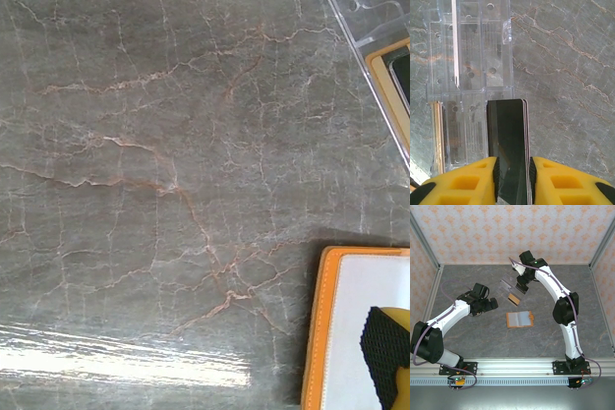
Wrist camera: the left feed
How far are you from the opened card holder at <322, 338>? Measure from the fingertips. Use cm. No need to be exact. 15
